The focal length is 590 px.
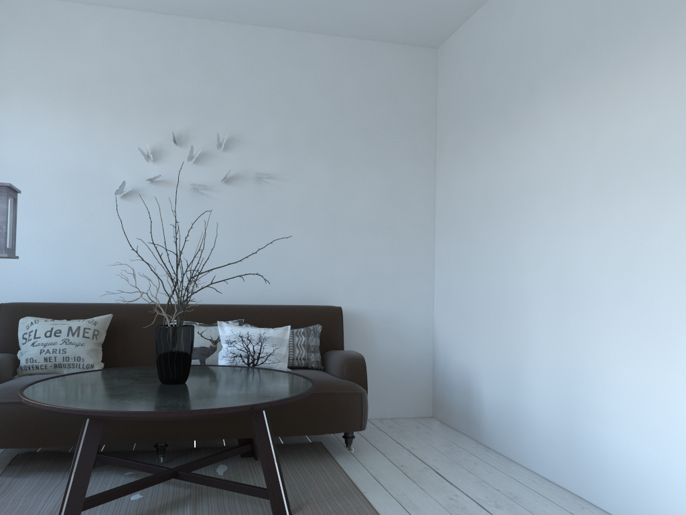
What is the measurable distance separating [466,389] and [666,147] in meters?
2.11

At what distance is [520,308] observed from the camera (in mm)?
3336

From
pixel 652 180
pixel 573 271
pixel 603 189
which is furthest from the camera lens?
pixel 573 271

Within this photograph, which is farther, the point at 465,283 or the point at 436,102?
the point at 436,102

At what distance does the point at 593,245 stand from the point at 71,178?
10.5 feet

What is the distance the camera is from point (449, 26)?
13.7 feet

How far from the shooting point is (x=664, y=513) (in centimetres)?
230

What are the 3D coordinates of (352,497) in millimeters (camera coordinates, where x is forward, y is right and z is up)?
(2717, 44, -1046)

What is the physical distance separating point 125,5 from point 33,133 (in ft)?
3.43

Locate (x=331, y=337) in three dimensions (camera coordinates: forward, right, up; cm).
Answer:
(402, -7, -47)

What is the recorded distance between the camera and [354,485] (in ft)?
9.44

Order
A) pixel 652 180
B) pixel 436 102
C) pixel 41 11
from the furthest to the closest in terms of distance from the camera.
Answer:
1. pixel 436 102
2. pixel 41 11
3. pixel 652 180

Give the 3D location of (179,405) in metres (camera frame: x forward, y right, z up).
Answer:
(2.28, -0.63, -0.52)

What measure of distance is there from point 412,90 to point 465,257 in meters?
1.40

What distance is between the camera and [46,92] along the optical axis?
387 cm

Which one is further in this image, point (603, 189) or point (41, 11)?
point (41, 11)

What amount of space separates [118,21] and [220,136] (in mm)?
999

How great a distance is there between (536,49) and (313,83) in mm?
1671

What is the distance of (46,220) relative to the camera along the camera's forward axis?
151 inches

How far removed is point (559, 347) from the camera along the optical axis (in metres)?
2.97

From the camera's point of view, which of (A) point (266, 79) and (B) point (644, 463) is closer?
(B) point (644, 463)

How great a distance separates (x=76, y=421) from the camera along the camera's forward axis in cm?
295

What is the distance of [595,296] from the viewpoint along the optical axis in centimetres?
272
